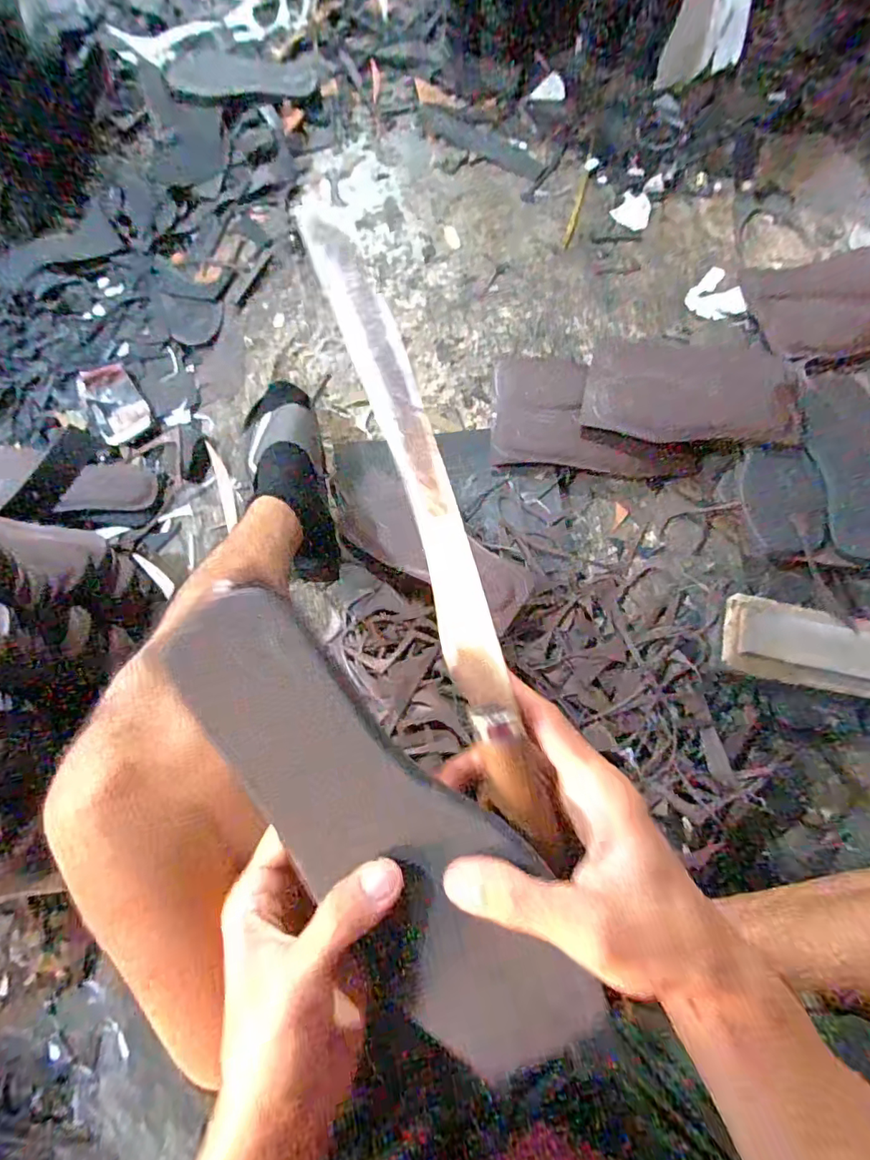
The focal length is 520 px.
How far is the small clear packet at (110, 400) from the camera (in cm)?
75.4
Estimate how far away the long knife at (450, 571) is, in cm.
21.8
